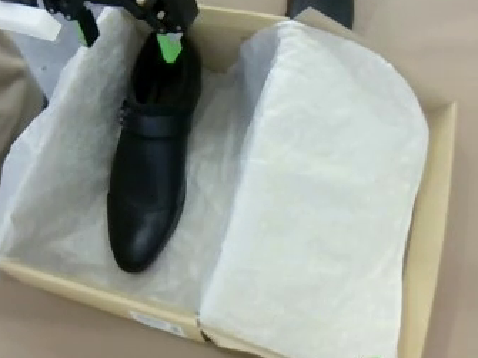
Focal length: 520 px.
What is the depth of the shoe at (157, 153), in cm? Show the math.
Actual size ≈ 7.4 cm
Edges: (117, 148), (185, 158)
Size in pixels = √((185 − 117)² + (158 − 148)²) = 69 px
Depth = focal length × actual size ÷ size in pixels = 520 × 7.4 ÷ 69 = 55.8 cm
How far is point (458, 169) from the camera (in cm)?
54.3
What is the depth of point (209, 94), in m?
0.628
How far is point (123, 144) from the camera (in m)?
0.553
